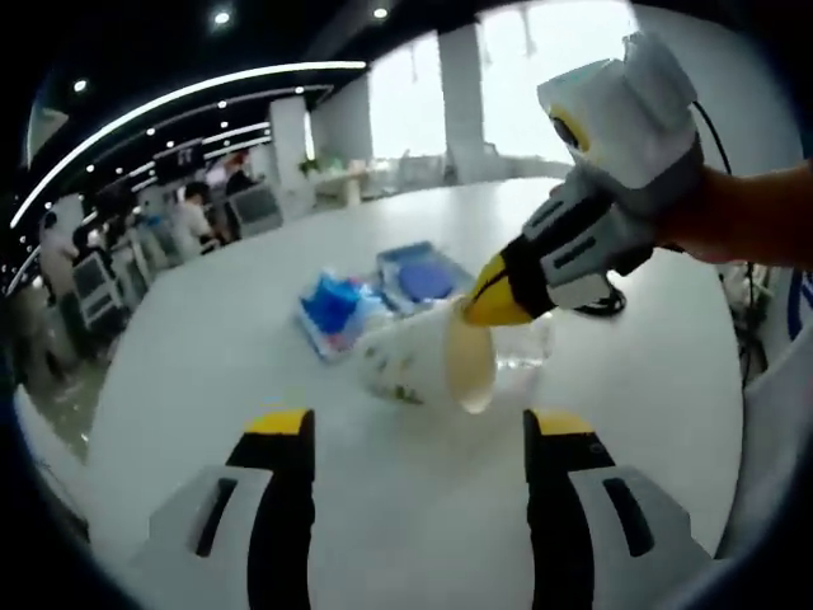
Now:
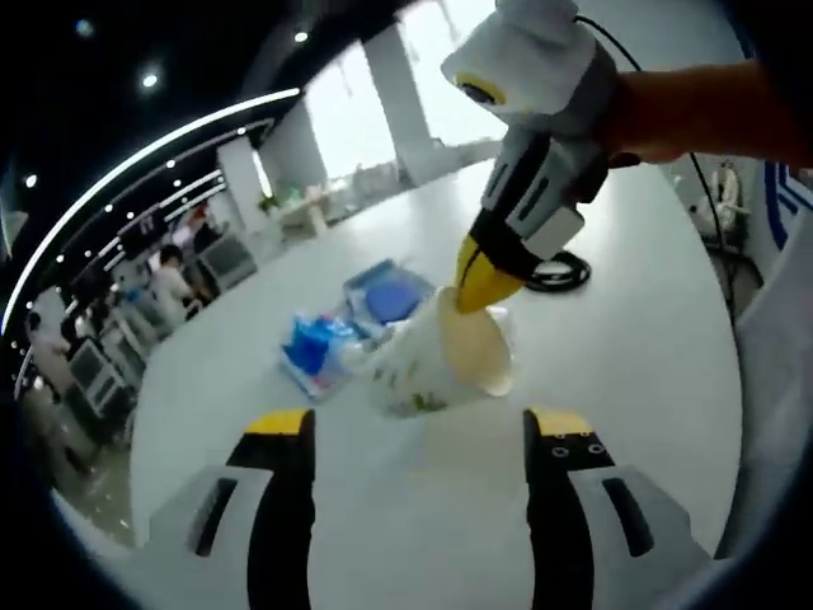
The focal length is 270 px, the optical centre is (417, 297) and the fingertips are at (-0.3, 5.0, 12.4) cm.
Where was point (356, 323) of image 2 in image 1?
[385, 294]
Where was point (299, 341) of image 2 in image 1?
[321, 297]
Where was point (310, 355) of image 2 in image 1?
[332, 313]
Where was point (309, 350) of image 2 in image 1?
[332, 308]
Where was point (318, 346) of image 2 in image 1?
[344, 305]
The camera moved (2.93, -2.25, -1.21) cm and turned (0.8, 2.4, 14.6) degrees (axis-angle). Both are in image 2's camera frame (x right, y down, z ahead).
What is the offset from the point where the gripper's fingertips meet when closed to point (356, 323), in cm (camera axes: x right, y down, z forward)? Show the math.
Match in image 1: (385, 294)
Lens distortion: too large to triangulate
Estimated depth ≈ 36.9 cm
Right of the camera ≈ -8.6 cm
Down from the camera ≈ 3.6 cm
Offset = (right, down, depth) - fingertips = (-8.6, 3.6, 36.9) - (-0.3, 5.0, 12.4) = (-8.3, -1.4, 24.5) cm
Between the fingers? no
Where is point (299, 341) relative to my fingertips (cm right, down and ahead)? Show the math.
Match in image 1: (321, 297)
Lens distortion: too large to triangulate
Estimated depth ≈ 33.5 cm
Right of the camera ≈ -15.9 cm
Down from the camera ≈ 5.9 cm
Offset = (right, down, depth) - fingertips = (-15.9, 5.9, 33.5) - (-0.3, 5.0, 12.4) = (-15.6, 0.9, 21.1) cm
Between the fingers? no
